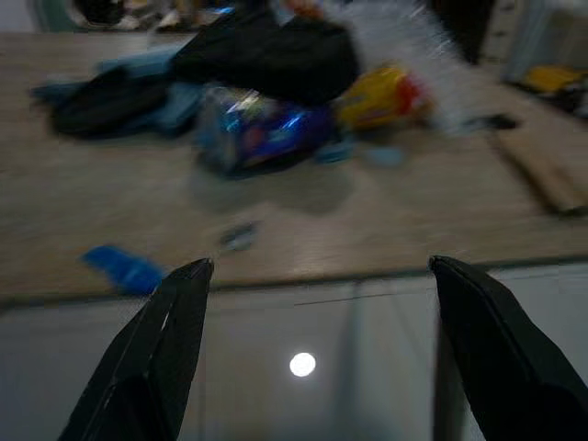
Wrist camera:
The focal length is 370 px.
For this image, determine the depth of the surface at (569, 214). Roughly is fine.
24 cm

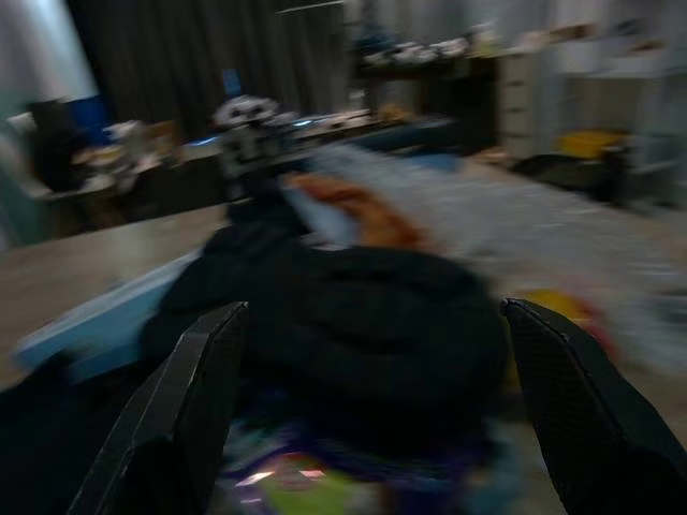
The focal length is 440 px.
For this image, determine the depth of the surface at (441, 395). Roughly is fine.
15 cm

